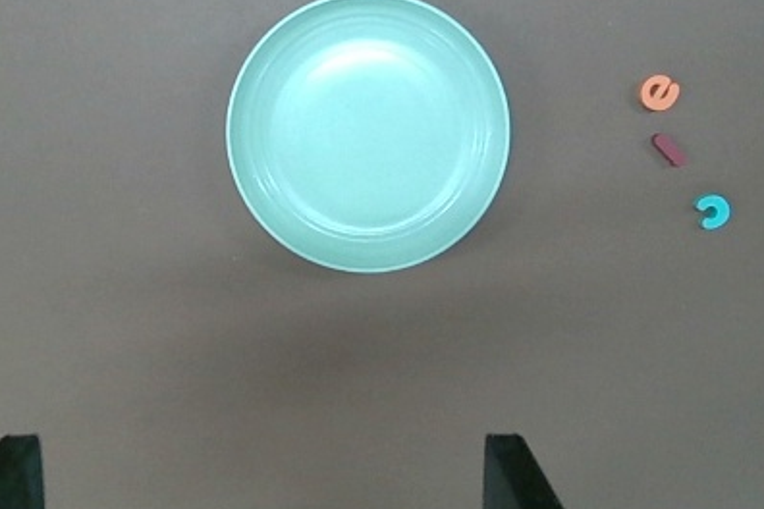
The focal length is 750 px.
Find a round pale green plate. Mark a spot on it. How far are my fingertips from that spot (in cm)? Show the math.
Where the fingertips would meet: at (265, 450), depth ≈ 16.4 cm
Round pale green plate: at (369, 126), depth ≈ 53.8 cm
Ahead = object depth − fingertip depth = 53.8 − 16.4 = 37.4 cm
Right of the fingertips ≈ 5.1 cm
Down from the fingertips ≈ -9.3 cm
Total distance = √(ahead² + right² + down²) = √(37.4² + 5.1² + (-9.3)²) = 38.9 cm
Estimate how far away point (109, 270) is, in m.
0.57
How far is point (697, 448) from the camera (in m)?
0.57
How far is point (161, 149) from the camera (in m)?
0.56
